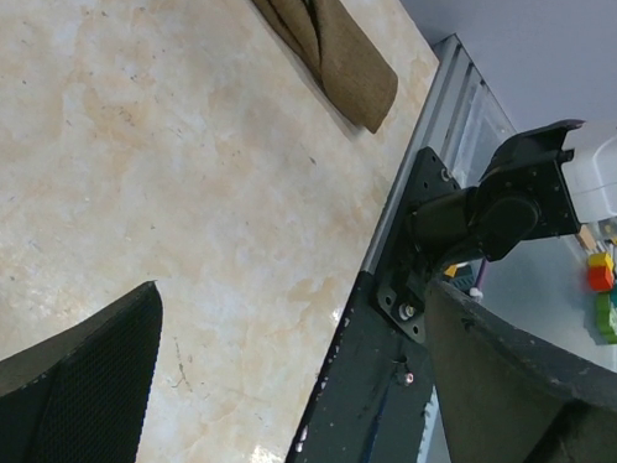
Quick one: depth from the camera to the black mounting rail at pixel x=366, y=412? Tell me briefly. Maybe 40 centimetres.
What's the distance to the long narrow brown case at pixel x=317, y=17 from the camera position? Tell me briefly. Approximately 43 centimetres.
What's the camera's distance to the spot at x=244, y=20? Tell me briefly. It's 40 centimetres away.
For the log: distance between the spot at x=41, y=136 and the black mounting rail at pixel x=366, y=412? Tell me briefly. Approximately 29 centimetres.
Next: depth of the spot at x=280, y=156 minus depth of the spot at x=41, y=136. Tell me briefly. Around 13 centimetres, I think.
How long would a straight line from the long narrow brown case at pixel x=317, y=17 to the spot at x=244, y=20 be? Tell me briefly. Looks like 6 centimetres.
